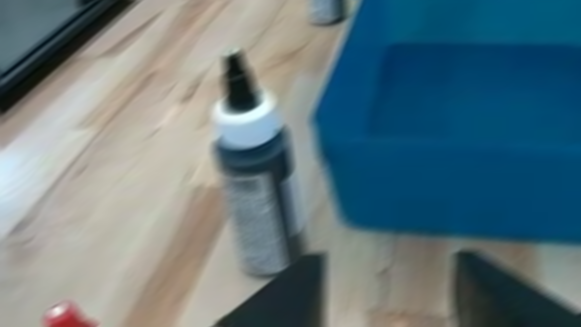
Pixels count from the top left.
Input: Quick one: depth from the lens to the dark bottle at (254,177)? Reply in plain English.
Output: It's about 26.1 cm away.
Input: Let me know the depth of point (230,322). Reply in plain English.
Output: Maybe 7.6 cm.
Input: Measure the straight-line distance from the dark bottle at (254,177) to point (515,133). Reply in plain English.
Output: Just about 20.0 cm.
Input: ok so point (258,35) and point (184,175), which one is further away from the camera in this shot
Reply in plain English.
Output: Point (258,35), by depth.
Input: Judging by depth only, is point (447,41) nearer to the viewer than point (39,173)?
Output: no
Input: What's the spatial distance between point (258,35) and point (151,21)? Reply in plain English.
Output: About 12.8 cm apart.
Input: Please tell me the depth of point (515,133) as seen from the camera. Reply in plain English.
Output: It's 36.8 cm away.
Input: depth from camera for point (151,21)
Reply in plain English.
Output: That's 60.0 cm.
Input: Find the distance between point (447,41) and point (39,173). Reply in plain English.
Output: 34.0 cm or so.
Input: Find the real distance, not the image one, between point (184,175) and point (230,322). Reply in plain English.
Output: The distance is about 31.2 cm.
